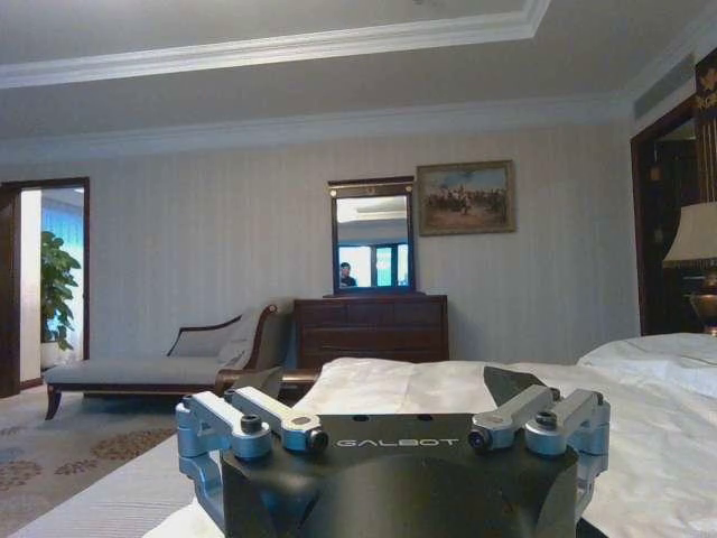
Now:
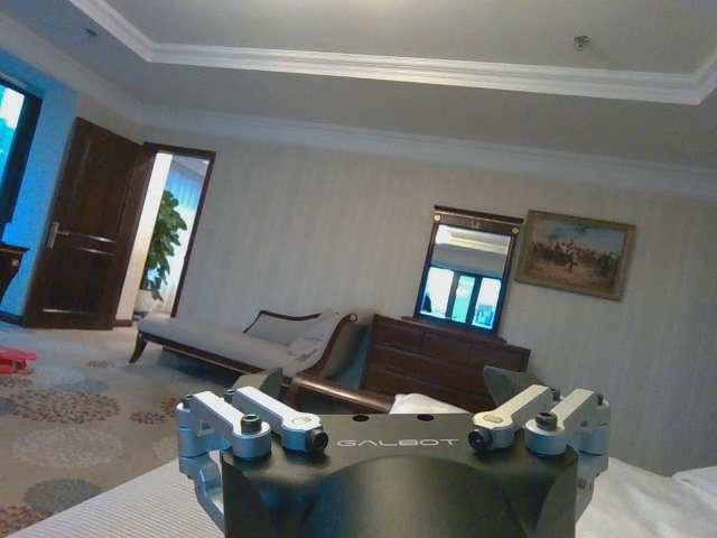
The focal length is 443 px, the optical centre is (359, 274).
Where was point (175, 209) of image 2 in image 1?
[61, 248]
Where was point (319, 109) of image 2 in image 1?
[188, 109]
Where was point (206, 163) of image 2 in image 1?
[81, 191]
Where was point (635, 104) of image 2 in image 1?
[481, 47]
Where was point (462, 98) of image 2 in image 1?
[325, 70]
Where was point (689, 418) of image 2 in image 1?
[593, 319]
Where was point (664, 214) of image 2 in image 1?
[533, 144]
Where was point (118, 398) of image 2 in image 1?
[37, 458]
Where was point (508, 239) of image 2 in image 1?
[404, 199]
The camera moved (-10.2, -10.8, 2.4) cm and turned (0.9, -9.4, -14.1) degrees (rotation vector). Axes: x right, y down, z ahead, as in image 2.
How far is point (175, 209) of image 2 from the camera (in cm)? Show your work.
In image 1: (61, 248)
Lens distortion: small
Corrected for the turn = (61, 248) rotated by (-0.9, 9.4, 14.1) degrees = (169, 200)
Shift in y = 200 - 209 = -9 px, too small to triangulate
Depth ~ 501.7 cm
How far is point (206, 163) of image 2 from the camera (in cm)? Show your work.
In image 1: (81, 191)
Lens distortion: small
Corrected for the turn = (81, 191) rotated by (-0.9, 9.4, 14.1) degrees = (198, 153)
Shift in y = 153 - 163 = -10 px
Pixels from centre = 153 - 274 = -121 px
Depth = (focal length * move down - pixels from centre * move ahead) / shift = (443 * (-10.8) - (-121) * 2.4) / (-10) = (-4784.4 - (-290.4)) / (-10) = -4494 / (-10) = 449.4 cm
